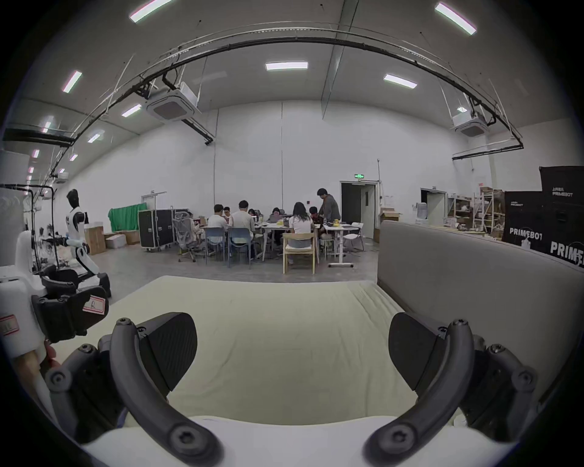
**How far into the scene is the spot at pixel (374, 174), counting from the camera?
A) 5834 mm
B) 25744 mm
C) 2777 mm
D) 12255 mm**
A) 5834 mm

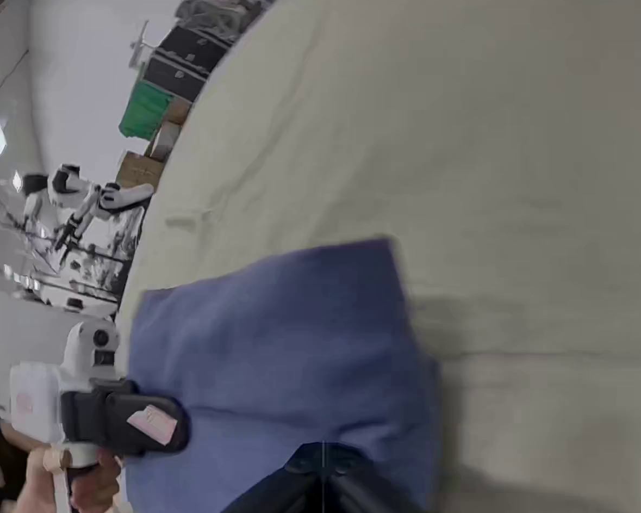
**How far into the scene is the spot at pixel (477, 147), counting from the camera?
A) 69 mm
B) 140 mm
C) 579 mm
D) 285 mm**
B) 140 mm

